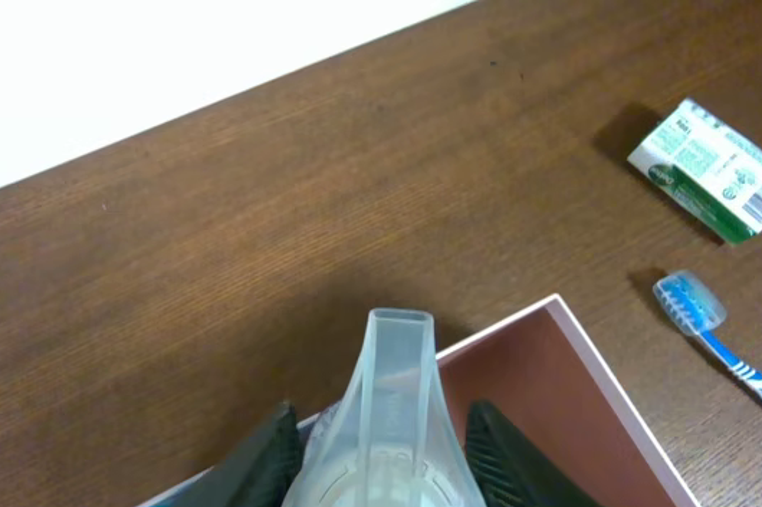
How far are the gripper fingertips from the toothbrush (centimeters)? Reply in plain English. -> 24.6 centimeters away.
